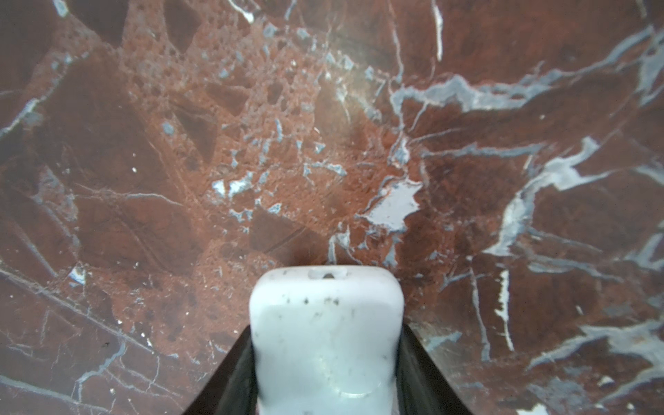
Could you estimate how far pixel x=169, y=284 is from the camera?
approximately 4.6 inches
Between pixel x=172, y=354 and pixel x=526, y=384, which is at greater depth?
pixel x=172, y=354
how far pixel x=517, y=258 from pixel x=295, y=99
approximately 3.7 inches
Q: distance between pixel x=359, y=331 and pixel x=169, y=284?
approximately 3.9 inches
